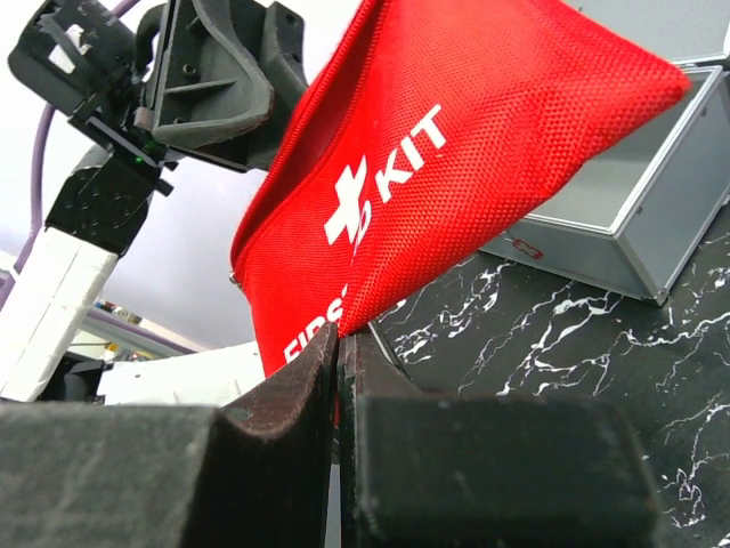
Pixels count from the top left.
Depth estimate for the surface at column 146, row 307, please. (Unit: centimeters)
75.3 cm
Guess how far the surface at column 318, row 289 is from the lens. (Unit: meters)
0.176 m
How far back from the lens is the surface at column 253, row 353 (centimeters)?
48.1 cm
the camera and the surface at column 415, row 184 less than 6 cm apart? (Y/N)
N
